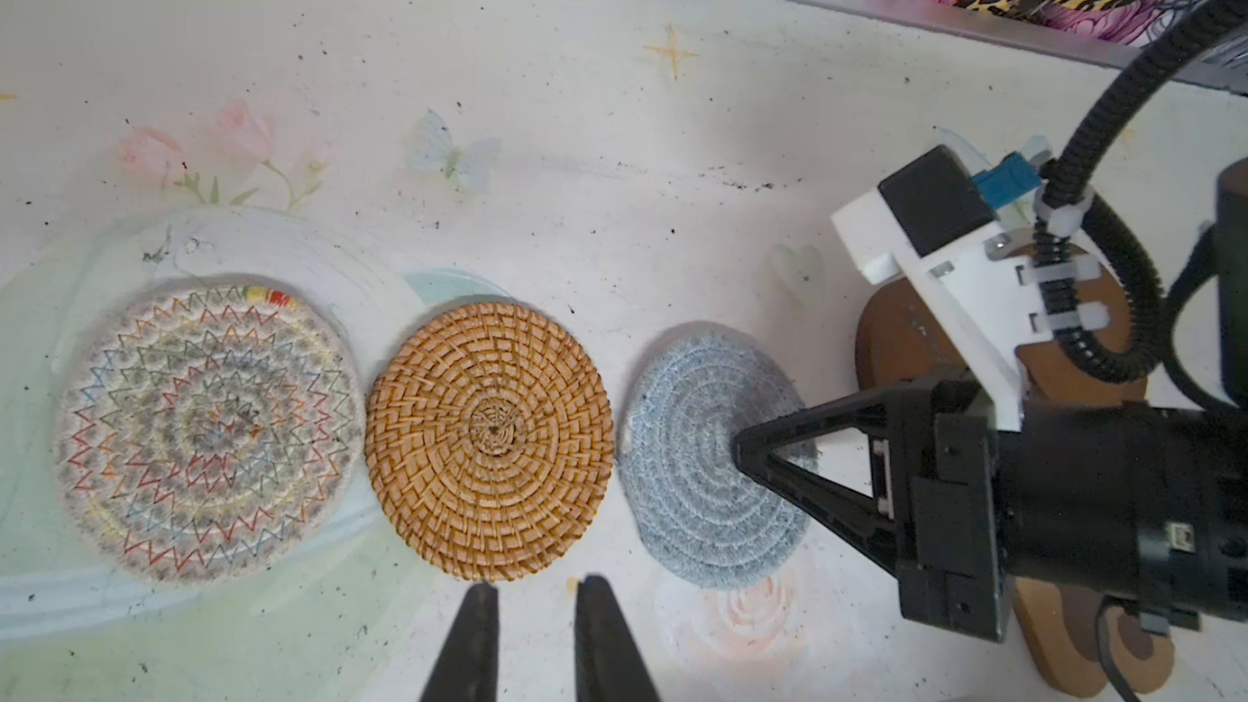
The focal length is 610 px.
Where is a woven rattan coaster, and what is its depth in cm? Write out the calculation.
Location: (487, 436)
Edges: (399, 533), (583, 349)
Size in pixels = √((583 - 399)² + (533 - 349)²) = 260 px
True size ≈ 10.6 cm
Depth = focal length × true size / size in pixels = 610 × 10.6 / 260 = 24.9 cm
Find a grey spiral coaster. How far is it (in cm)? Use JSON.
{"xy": [721, 530], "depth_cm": 27.8}
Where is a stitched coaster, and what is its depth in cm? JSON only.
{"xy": [211, 424], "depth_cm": 23.0}
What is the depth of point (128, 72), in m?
0.26
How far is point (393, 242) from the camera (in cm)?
27.7
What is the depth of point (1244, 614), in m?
0.17
